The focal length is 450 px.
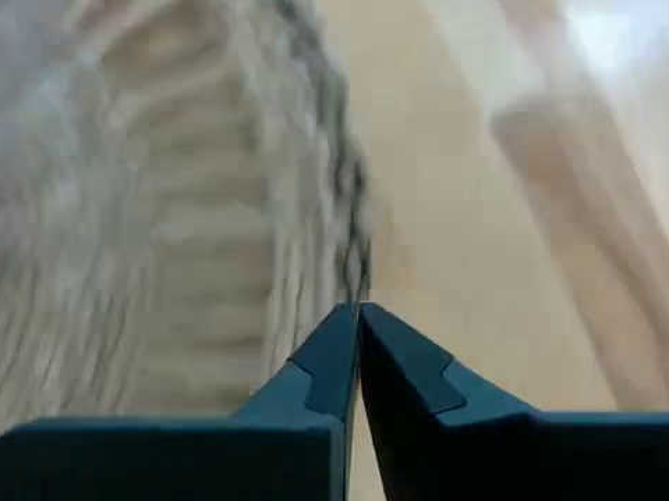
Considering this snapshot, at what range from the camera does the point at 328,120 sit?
5.88 inches

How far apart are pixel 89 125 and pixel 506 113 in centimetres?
13.8

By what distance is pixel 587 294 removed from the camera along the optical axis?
0.163 m

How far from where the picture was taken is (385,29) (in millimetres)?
153

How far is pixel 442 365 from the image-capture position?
0.239 feet

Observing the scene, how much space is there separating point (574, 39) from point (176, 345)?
0.573 feet

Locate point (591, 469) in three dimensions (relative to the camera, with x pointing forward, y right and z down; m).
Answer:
(0.037, 0.021, 0.018)

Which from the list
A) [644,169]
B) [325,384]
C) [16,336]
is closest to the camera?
[325,384]

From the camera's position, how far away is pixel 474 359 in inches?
6.09

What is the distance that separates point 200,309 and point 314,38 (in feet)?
0.314

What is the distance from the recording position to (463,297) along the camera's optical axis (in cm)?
15.5

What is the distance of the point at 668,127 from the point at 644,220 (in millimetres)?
37

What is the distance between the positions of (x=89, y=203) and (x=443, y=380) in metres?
0.120

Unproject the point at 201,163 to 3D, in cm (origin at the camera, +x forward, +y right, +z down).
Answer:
(14.4, -4.2, -2.8)

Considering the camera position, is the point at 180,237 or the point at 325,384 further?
the point at 180,237

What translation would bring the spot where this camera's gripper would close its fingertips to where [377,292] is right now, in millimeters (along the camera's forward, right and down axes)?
(41, 5, -5)

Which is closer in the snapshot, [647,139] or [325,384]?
[325,384]

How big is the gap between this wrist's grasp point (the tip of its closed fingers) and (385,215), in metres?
0.053

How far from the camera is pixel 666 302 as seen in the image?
168 millimetres

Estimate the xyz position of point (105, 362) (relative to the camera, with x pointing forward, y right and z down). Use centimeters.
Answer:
(13.6, -7.0, 3.4)

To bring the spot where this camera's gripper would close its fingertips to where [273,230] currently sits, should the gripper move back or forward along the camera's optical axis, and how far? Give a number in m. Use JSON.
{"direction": "forward", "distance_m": 0.036}

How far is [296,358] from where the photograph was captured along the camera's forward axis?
0.076 meters

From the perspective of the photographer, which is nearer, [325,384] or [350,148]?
[325,384]

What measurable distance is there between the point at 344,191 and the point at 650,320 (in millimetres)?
122

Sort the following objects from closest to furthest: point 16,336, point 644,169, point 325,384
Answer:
point 325,384, point 16,336, point 644,169

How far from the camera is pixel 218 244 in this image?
0.143 meters

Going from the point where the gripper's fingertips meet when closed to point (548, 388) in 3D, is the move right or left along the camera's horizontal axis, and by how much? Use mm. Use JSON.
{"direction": "right", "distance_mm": 66}
